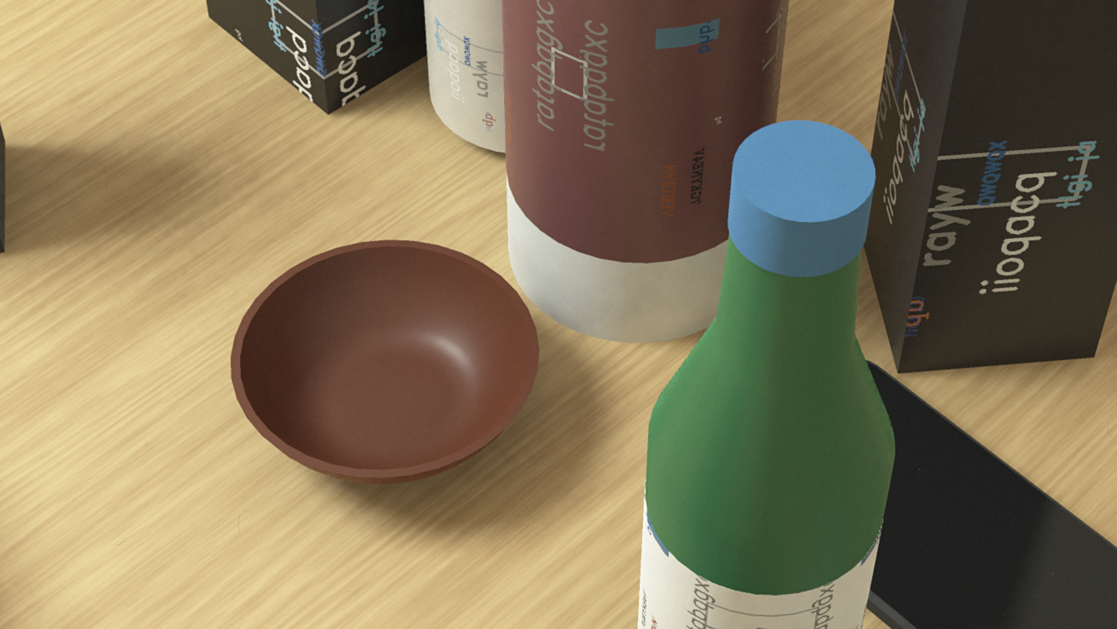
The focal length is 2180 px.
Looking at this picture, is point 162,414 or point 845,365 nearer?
point 845,365

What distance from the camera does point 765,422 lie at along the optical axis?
1.623ft

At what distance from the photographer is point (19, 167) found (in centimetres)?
78.3

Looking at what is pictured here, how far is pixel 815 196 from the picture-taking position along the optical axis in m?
0.454

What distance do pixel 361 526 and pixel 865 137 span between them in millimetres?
244

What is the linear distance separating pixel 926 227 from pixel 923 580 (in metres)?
0.107

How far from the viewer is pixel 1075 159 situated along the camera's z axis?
2.132 ft

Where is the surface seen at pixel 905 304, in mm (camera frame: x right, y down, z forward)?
(111, -3, 699)

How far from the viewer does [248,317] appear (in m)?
0.699

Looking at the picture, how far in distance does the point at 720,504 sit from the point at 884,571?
0.166 meters

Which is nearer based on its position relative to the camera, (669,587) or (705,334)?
(705,334)

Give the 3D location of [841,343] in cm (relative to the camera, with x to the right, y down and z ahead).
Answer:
(6.3, 0.6, 48.6)

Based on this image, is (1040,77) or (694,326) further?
(694,326)

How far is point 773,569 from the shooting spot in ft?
1.704

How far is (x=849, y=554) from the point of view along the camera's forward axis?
526 mm

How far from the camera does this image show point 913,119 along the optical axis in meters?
0.670

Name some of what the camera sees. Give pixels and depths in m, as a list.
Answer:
- bowl (384, 361): 0.719 m

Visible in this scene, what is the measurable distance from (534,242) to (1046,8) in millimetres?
193
